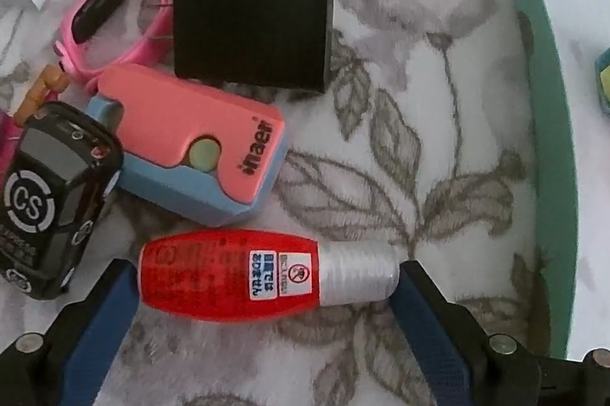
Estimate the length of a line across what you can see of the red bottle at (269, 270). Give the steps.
True size ≈ 2.5 cm
Endpoints: (269, 232), (269, 318)
Size in the image = 318 − 232 = 86 px
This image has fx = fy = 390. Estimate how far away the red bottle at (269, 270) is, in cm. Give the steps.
Distance from the camera = focal length × true size ÷ size in the image = 390 × 2.5 ÷ 86 = 11.3 cm
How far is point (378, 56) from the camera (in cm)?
14.3
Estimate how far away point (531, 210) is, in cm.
11.7
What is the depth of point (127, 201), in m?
0.14
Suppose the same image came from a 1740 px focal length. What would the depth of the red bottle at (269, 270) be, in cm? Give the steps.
Distance from the camera = focal length × true size ÷ size in the image = 1740 × 2.5 ÷ 86 = 50.6 cm
